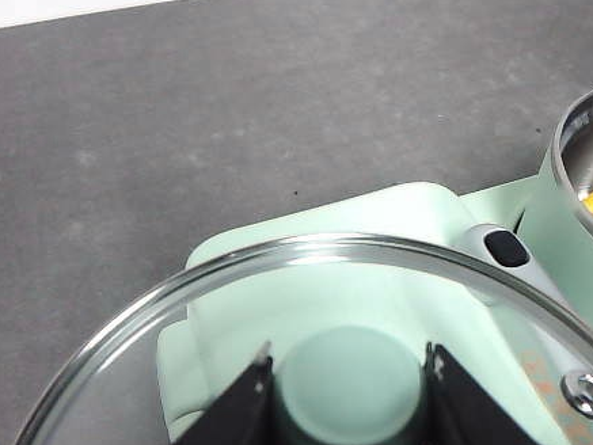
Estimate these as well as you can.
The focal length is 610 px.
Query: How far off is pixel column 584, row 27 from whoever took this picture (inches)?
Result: 24.2 in.
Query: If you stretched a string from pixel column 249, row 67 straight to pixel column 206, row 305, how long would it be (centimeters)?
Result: 42.9 cm.
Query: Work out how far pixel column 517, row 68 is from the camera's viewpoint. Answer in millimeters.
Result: 570 mm.
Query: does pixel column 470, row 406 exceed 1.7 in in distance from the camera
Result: Yep.
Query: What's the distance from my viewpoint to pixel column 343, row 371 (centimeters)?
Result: 10.8 cm.
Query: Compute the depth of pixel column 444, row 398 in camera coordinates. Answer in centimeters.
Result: 9.6 cm.
